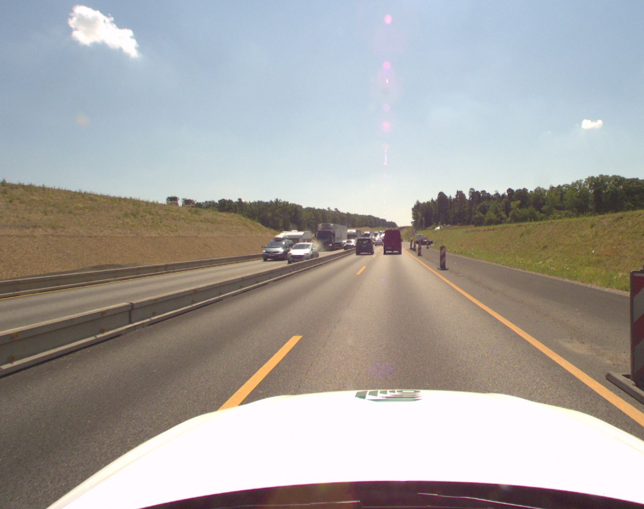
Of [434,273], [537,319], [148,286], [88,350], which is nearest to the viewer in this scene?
[88,350]

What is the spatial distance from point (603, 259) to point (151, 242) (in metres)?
64.8

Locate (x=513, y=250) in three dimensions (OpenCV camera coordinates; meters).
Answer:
(16.37, -0.26, 31.82)

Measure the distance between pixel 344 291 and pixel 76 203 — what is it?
74788 mm

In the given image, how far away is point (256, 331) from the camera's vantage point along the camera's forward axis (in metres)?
7.27

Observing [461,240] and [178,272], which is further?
[461,240]

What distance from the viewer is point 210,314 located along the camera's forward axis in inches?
359

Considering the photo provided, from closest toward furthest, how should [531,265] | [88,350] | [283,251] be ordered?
[88,350] < [531,265] < [283,251]

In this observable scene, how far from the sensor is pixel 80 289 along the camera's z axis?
52.2ft

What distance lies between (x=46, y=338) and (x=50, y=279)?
1085 centimetres

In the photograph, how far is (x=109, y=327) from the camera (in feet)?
23.6

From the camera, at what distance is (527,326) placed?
6641mm

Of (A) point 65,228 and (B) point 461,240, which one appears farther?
(B) point 461,240

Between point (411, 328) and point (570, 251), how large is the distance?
20.5 m

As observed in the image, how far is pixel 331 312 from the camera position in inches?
343

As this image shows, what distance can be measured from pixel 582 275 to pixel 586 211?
16.7 m

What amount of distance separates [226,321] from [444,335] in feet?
14.3

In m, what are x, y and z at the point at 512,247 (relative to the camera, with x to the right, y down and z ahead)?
(17.17, -0.62, 33.54)

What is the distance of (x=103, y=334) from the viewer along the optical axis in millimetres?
7014

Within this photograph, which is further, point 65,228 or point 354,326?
point 65,228

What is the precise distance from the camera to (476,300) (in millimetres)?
9574

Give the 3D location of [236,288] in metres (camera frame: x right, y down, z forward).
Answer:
(-2.42, 0.99, 12.50)

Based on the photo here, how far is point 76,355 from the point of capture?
20.3 ft
